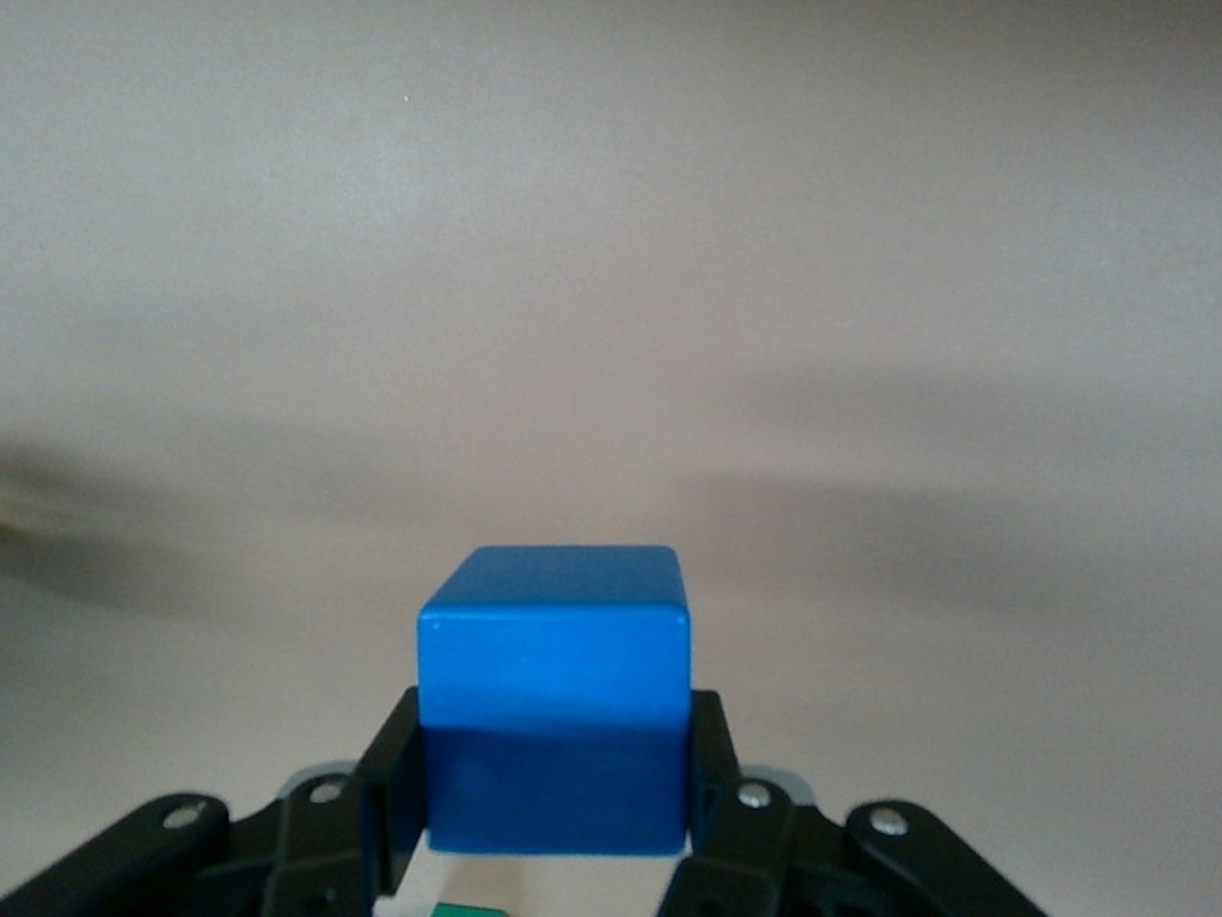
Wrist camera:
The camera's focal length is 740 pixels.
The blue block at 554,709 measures 51 mm across.
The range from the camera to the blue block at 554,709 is 138 mm.
